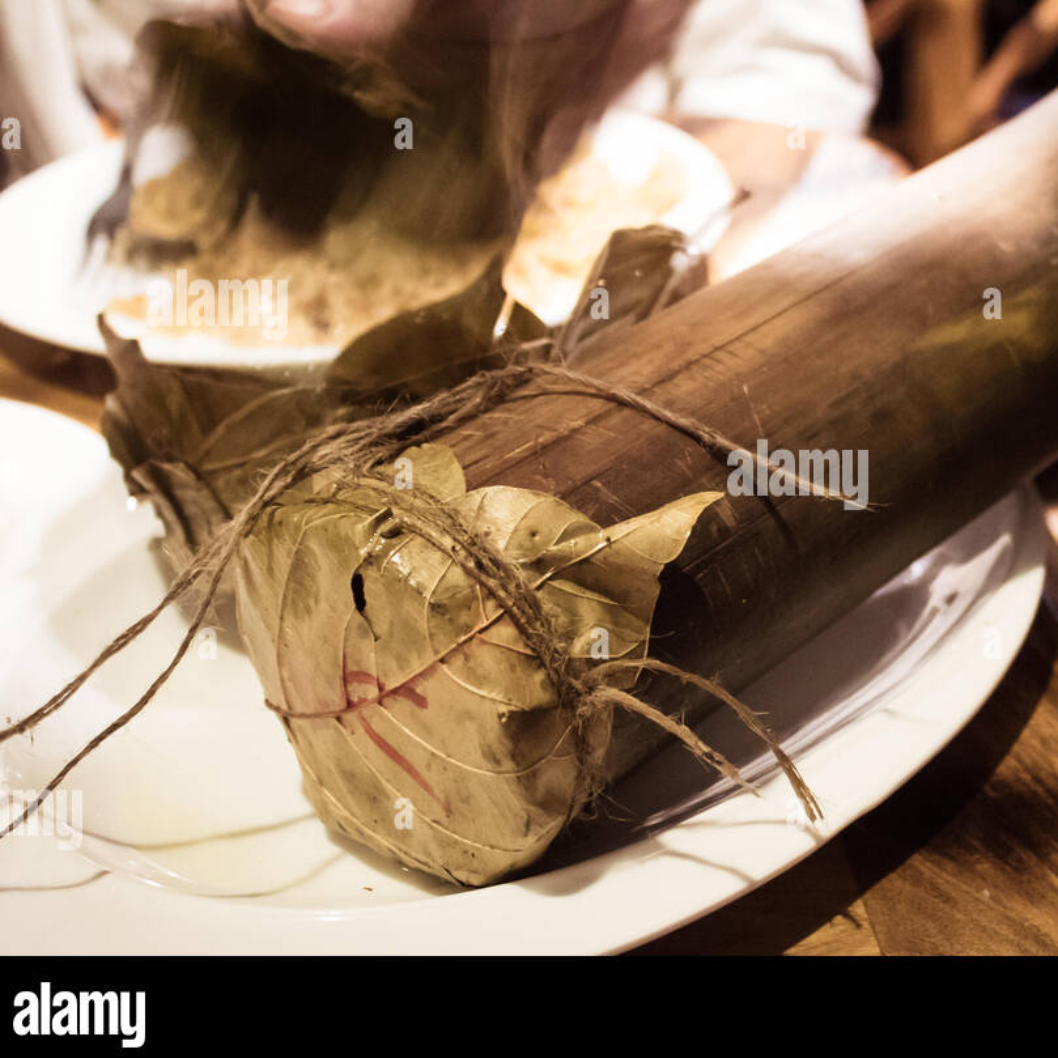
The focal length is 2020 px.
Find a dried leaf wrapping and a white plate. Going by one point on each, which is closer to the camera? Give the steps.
Dried leaf wrapping: pixel (441, 659), depth ≈ 43.9 cm
White plate: pixel (76, 186), depth ≈ 66.8 cm
Depths: 43.9 < 66.8
Answer: dried leaf wrapping
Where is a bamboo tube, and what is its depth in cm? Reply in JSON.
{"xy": [935, 344], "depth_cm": 52.0}
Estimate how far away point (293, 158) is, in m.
0.580
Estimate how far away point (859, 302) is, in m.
0.521
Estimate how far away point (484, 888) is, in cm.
45.9
